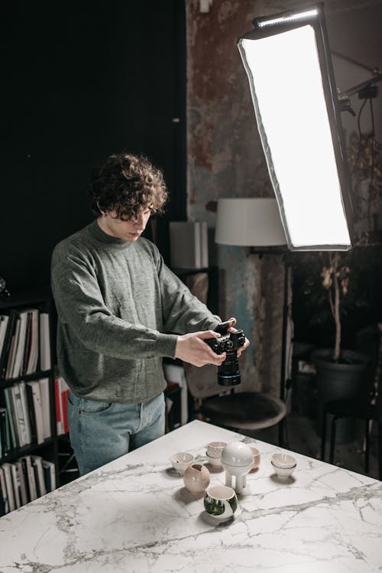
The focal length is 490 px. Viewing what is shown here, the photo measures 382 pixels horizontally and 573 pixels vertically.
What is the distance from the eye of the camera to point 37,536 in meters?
1.25

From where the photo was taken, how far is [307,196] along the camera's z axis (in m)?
1.25

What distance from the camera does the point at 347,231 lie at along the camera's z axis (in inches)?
47.3

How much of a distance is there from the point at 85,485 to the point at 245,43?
1286 millimetres

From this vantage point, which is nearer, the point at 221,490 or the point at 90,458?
the point at 221,490

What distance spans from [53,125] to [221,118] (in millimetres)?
1276

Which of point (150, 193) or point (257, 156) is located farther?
point (257, 156)

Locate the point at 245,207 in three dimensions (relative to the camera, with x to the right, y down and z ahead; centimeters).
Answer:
(34, -49, 306)

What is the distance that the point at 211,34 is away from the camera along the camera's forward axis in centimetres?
345

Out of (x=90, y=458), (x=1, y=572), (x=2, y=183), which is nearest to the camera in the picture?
(x=1, y=572)

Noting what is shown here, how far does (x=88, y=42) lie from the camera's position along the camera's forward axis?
2887 mm

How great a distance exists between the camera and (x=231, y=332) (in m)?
1.58

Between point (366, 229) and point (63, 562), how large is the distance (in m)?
3.04

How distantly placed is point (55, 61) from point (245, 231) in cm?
145

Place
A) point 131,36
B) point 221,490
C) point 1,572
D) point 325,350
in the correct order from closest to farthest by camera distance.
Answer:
point 1,572 → point 221,490 → point 131,36 → point 325,350

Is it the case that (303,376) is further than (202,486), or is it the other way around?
(303,376)

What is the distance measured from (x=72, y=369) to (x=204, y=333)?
54cm

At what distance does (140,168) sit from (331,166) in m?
0.85

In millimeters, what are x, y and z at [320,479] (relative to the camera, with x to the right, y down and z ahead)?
(405, 602, 1543)

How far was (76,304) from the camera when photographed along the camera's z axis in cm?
159

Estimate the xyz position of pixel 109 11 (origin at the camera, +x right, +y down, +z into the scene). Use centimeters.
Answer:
(-49, -167, 300)

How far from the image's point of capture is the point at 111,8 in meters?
3.01

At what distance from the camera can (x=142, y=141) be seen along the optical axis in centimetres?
334
